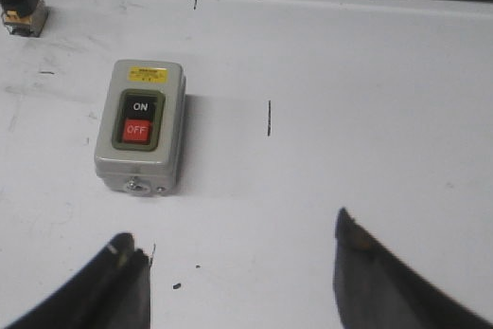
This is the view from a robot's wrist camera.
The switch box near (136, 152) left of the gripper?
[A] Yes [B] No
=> [A] Yes
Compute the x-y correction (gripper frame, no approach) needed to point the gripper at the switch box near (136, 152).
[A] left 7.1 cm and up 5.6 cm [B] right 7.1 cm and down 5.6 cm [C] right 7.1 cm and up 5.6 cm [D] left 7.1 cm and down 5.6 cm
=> [D] left 7.1 cm and down 5.6 cm
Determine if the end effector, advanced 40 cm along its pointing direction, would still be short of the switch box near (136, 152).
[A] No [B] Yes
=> [A] No
